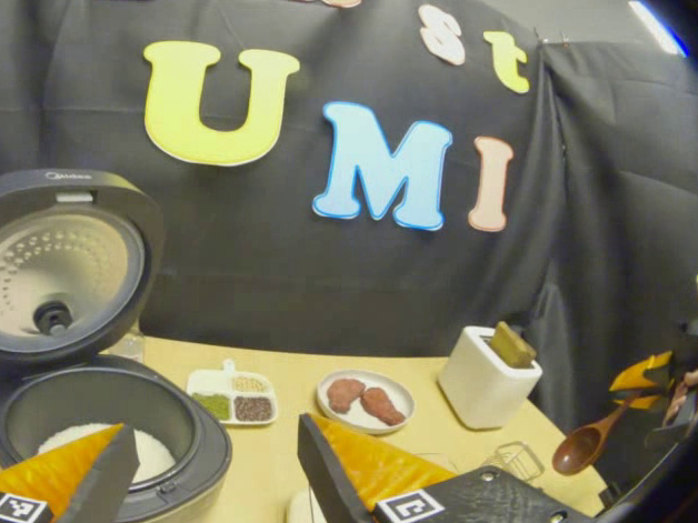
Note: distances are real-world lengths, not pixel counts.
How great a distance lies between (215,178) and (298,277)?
337 millimetres

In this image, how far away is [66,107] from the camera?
21.07 inches

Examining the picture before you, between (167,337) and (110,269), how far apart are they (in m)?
0.545

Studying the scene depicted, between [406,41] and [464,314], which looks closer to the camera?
[406,41]

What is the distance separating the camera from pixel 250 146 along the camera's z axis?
737 mm

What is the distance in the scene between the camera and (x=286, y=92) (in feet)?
2.418

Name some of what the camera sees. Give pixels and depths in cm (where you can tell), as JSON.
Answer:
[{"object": "white toaster", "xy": [482, 376], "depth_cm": 66.6}, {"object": "dark rice cooker", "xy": [192, 471], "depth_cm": 24.9}, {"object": "wooden spoon", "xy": [579, 449]}, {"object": "wire chopstick holder", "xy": [511, 459]}]

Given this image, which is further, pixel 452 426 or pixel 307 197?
pixel 307 197

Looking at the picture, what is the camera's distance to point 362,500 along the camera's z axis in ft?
0.272

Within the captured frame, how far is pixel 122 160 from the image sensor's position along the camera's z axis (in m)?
0.631

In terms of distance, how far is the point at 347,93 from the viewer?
794 mm

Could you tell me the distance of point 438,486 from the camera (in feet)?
0.268

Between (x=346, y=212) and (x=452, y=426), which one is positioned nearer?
(x=452, y=426)

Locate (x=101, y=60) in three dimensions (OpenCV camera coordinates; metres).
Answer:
(-0.506, -0.541, 0.540)

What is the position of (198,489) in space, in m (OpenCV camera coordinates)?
(-0.107, 0.229, 0.231)

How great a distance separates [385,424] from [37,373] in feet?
1.994

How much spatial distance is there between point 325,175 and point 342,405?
0.577m

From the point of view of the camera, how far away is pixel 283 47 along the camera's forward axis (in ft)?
2.310
